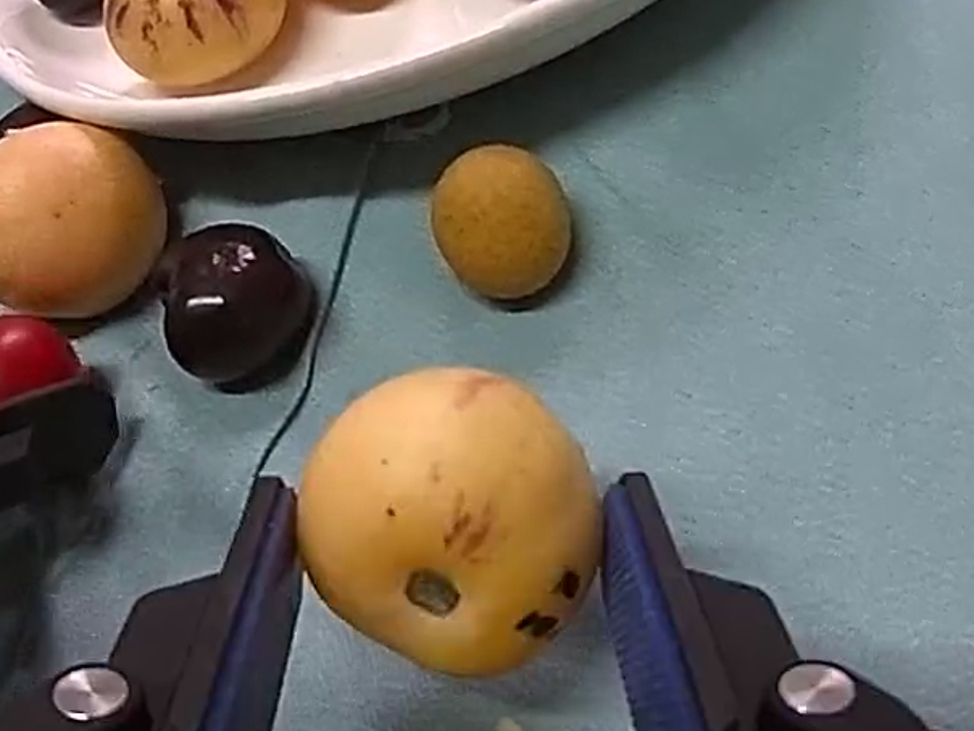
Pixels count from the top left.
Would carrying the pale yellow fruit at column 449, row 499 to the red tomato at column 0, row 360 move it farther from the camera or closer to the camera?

farther

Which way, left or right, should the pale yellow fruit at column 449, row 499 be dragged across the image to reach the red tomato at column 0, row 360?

left

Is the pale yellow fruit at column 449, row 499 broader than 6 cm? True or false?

False

